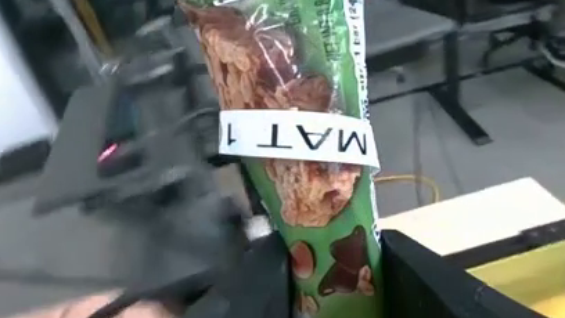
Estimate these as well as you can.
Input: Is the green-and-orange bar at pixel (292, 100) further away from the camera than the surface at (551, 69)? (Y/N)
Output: N
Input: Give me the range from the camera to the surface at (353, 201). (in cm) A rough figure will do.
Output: 9 cm
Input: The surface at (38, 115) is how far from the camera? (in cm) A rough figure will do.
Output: 326 cm
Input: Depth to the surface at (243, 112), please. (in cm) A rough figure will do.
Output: 9 cm
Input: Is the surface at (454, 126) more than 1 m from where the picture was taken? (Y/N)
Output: Y
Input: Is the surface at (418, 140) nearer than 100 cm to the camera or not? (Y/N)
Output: N
